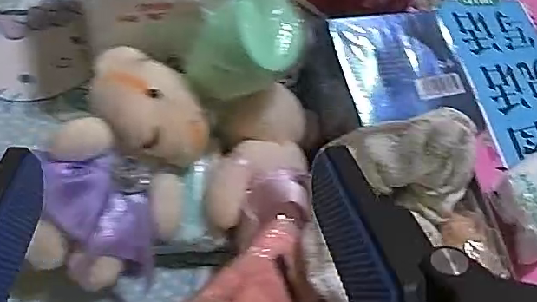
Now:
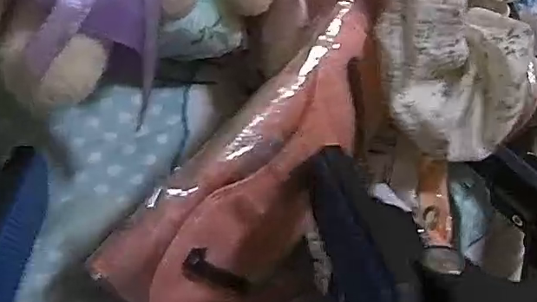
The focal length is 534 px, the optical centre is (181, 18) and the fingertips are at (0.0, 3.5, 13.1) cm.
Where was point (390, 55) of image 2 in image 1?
[308, 251]
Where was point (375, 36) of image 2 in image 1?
[300, 239]
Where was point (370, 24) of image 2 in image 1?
[298, 231]
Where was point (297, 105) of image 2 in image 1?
[234, 284]
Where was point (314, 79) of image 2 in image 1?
[246, 270]
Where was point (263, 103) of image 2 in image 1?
[216, 283]
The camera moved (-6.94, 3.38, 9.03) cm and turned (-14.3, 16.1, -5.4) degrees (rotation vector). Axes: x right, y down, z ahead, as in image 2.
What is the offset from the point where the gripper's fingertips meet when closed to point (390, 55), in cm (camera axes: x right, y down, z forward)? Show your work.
Same point in image 1: (308, 251)
Lens distortion: noticeable, but triangulation still works here
Without the rotation = (308, 251) rotated by (14.3, -16.1, 5.4) degrees = (137, 105)
Disparity in x = 137 − 390 = -253 px
Pixels from centre = 137 − 181 = -44 px
Depth = (focal length × move right − pixels from centre × move ahead) ÷ disparity = (534 × (-6.94) − (-44) × 9.03) ÷ (-253) = (-3705.96 − (-397.32)) ÷ (-253) = -3308.64 ÷ (-253) = 13.1 cm
Right of the camera ≈ 5.4 cm
Down from the camera ≈ 1.0 cm
Offset = (right, down, depth) − fingertips = (5.4, 1.0, 13.1) − (0.0, 3.5, 13.1) = (5.4, -2.5, 0.0) cm
Between the fingers? no
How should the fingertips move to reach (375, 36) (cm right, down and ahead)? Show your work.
Same point in image 1: (300, 239)
Lens distortion: noticeable, but triangulation still works here
Without the rotation = (300, 239) rotated by (14.3, -16.1, 5.4) degrees = (131, 94)
Disparity in x = 131 − 375 = -244 px
Pixels from centre = 131 − 181 = -50 px
Depth = (focal length × move right − pixels from centre × move ahead) ÷ disparity = (534 × (-6.94) − (-50) × 9.03) ÷ (-244) = (-3705.96 − (-451.5)) ÷ (-244) = -3254.46 ÷ (-244) = 13.3 cm
Right of the camera ≈ 5.1 cm
Down from the camera ≈ 0.5 cm
Offset = (right, down, depth) − fingertips = (5.1, 0.5, 13.3) − (0.0, 3.5, 13.1) = (5.1, -3.0, 0.2) cm
Between the fingers? no
